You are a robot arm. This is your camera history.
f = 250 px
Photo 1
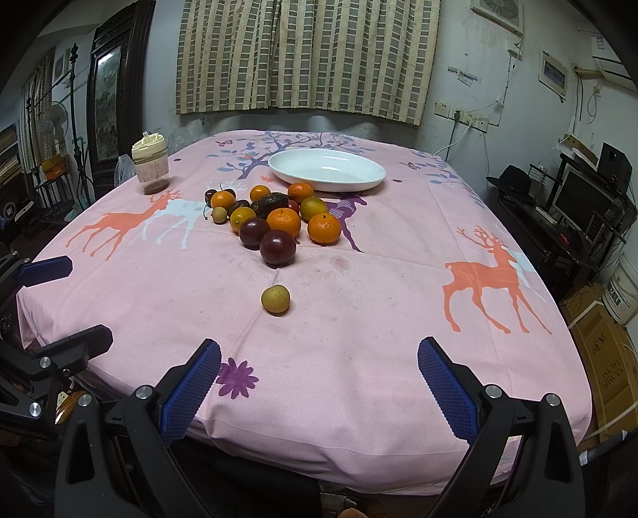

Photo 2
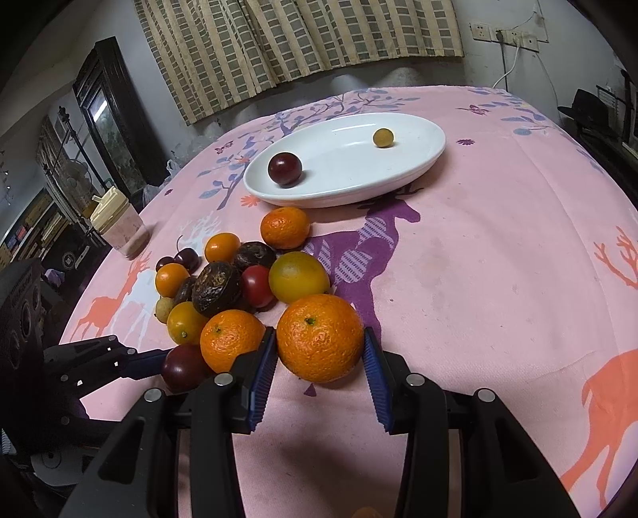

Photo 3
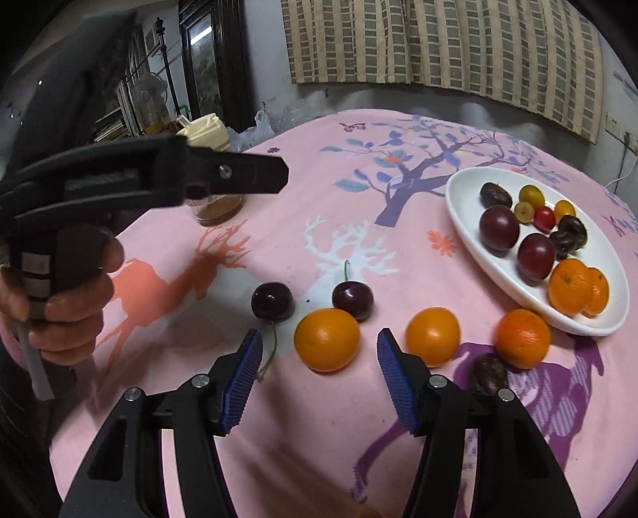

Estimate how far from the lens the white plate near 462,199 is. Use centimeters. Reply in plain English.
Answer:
23 cm.
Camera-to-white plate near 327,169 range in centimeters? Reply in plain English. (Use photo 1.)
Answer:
Roughly 55 cm from the viewpoint.
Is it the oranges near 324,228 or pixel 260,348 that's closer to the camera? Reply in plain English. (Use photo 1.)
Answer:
It looks like pixel 260,348 is nearer.
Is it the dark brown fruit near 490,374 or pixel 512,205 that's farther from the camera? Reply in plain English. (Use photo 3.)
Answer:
Pixel 512,205, by depth.
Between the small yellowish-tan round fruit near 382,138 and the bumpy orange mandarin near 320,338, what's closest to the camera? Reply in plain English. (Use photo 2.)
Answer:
It looks like the bumpy orange mandarin is nearer.
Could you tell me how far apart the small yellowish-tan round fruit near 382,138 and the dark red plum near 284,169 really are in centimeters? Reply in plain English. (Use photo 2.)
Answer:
14 cm or so.
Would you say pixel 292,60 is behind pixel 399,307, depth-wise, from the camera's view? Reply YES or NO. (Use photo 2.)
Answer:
YES
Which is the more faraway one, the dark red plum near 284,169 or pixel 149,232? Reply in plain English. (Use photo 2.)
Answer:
Pixel 149,232.
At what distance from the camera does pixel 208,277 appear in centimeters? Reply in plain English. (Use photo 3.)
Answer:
21 cm or so.
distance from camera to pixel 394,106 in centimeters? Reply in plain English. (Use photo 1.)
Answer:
It's roughly 98 cm from the lens.
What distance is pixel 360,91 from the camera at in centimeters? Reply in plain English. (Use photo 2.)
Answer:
Roughly 53 cm from the viewpoint.
